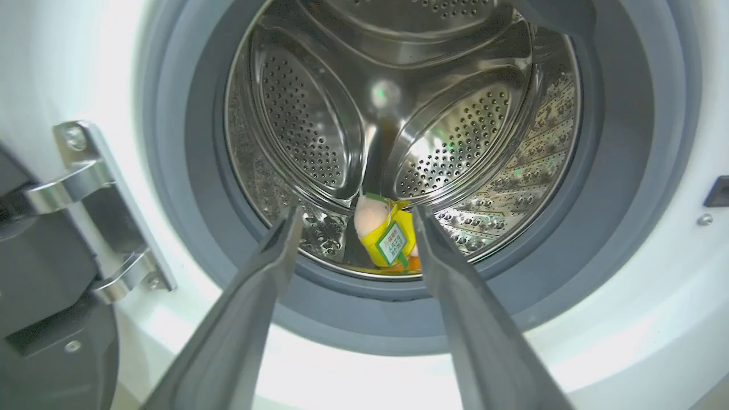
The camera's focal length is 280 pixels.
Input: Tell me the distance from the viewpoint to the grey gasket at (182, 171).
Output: The depth is 7.1 in.
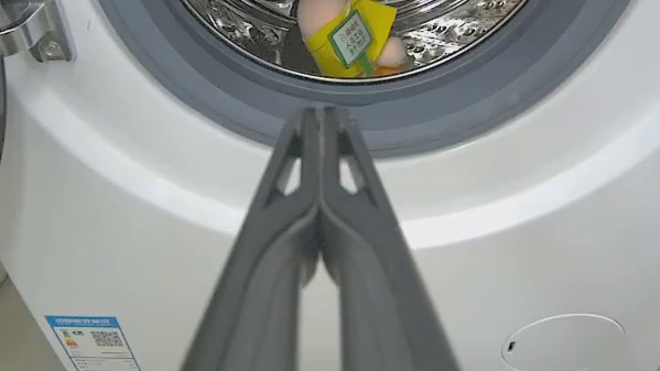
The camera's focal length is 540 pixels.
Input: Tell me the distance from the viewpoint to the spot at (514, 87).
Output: The depth is 14.2 in.
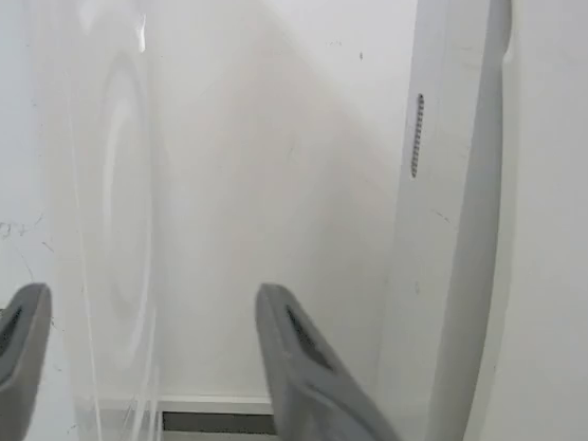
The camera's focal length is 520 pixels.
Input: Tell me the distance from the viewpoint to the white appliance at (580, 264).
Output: The depth is 18.1 in.
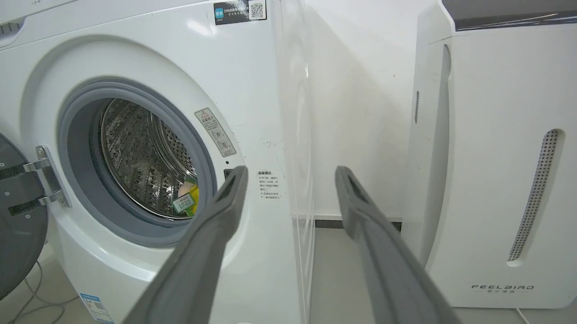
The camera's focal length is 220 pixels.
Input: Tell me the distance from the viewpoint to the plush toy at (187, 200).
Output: The depth is 22.7 in.
